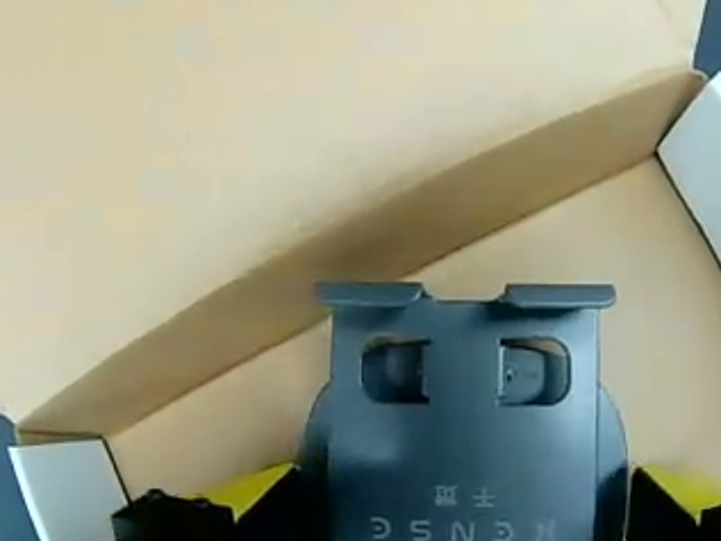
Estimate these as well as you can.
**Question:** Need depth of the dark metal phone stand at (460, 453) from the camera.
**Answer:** About 8.4 cm

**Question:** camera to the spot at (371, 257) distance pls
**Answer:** About 10.1 cm

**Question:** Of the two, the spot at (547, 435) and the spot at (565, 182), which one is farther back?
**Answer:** The spot at (565, 182)

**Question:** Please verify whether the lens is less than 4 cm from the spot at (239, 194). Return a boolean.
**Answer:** False

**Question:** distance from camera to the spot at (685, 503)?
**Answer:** About 6.3 cm

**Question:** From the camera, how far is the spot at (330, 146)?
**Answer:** About 7.9 cm

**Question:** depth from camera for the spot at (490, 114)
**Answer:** About 7.8 cm

